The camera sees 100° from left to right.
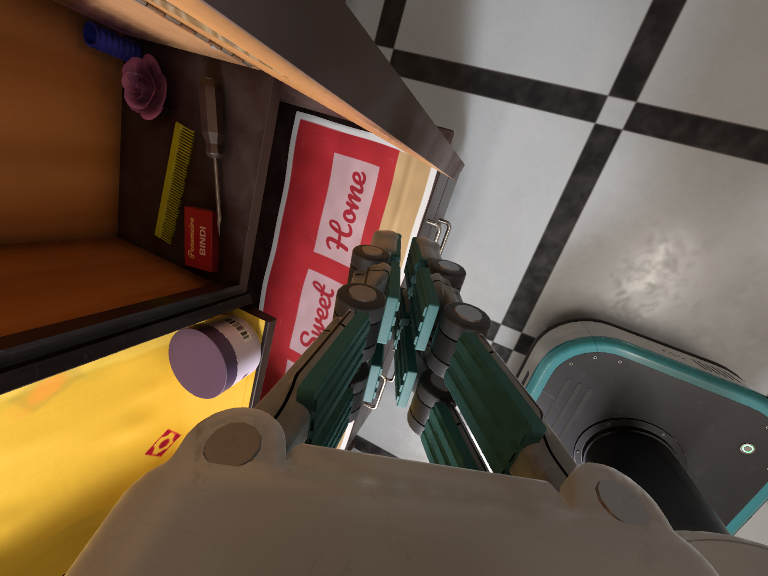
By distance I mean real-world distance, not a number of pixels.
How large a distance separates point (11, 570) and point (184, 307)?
0.375m

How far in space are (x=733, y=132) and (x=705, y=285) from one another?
0.322 m

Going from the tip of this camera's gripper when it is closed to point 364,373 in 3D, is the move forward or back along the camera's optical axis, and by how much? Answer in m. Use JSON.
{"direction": "back", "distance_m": 0.043}

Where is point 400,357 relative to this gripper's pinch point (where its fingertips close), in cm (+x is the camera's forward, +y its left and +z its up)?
(-1.8, -0.1, -2.4)

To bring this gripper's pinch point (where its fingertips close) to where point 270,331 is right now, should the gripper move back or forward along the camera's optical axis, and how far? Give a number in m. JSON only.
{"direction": "forward", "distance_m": 0.322}

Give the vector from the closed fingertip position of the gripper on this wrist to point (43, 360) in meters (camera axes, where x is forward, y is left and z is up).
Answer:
(0.115, 0.284, -0.056)

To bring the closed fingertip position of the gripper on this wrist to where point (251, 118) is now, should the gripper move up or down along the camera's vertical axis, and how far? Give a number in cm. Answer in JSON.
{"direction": "up", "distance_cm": 21.3}

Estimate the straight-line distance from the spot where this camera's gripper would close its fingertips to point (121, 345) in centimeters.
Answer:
31.8

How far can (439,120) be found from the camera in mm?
844

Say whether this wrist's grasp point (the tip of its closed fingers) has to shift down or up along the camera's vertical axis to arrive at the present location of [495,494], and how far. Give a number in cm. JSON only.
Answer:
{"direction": "down", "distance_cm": 2.9}

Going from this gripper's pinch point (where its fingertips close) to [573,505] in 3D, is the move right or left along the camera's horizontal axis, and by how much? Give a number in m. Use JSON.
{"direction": "right", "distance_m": 0.024}

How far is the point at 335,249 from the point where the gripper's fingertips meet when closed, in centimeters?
50.6

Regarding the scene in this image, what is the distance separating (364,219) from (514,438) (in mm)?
563

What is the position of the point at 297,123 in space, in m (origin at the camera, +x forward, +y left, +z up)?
(0.606, 0.162, 0.309)

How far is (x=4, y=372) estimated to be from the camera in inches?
9.58

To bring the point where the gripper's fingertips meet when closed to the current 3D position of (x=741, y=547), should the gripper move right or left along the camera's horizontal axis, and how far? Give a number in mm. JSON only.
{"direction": "right", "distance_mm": 391}

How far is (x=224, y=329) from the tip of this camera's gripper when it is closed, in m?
0.358

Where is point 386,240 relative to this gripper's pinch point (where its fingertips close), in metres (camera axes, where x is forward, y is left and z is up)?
(-0.010, 0.005, 0.024)

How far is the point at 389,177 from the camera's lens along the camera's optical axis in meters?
0.572

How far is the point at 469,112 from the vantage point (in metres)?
0.817
